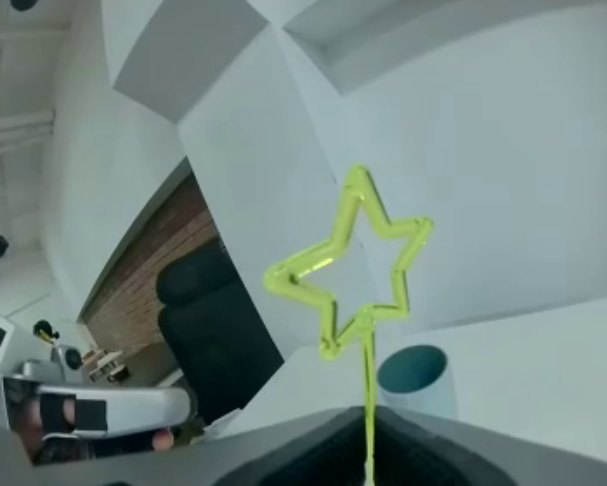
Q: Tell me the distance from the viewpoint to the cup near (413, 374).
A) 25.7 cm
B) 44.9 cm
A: A) 25.7 cm
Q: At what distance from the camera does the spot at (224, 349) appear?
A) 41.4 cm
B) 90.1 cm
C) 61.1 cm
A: B) 90.1 cm
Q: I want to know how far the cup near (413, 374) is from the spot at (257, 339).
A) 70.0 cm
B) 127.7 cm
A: A) 70.0 cm
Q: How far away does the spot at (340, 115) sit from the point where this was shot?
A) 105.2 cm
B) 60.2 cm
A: B) 60.2 cm
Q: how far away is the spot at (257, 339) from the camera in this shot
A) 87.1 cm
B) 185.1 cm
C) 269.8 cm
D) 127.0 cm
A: A) 87.1 cm
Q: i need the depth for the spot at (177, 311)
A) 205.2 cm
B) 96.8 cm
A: B) 96.8 cm
